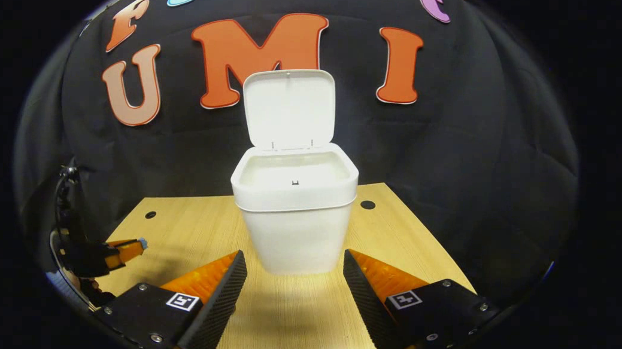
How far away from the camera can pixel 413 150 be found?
67.2cm

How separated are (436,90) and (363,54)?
313 mm

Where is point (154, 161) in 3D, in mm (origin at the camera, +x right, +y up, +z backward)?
(-596, 56, -557)

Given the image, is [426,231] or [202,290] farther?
[426,231]

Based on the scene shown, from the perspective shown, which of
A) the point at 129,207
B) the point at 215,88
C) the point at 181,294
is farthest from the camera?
the point at 129,207

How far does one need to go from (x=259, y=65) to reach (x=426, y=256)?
0.731 metres

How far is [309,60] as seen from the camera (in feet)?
1.416

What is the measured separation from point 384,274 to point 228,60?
567mm

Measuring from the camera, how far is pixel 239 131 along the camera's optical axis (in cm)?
54.2

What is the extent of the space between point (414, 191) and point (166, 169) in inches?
40.67

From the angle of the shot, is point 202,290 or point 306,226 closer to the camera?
point 202,290

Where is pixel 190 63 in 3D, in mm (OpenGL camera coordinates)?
(-321, 353, -367)

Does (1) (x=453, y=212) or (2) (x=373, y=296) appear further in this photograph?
(1) (x=453, y=212)

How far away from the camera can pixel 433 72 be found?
470 millimetres

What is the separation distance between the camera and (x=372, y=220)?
1.946ft

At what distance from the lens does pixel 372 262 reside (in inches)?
4.66

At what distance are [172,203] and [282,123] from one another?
64.1 centimetres

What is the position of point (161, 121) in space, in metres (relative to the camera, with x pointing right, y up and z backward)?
(-0.476, 0.199, -0.462)

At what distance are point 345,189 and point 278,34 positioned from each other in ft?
1.513

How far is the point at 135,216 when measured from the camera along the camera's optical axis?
1.794 feet

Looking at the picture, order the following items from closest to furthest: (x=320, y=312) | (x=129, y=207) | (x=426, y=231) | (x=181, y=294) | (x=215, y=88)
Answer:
(x=181, y=294)
(x=320, y=312)
(x=215, y=88)
(x=426, y=231)
(x=129, y=207)

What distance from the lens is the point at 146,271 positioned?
1.070 feet

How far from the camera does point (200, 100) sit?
449mm
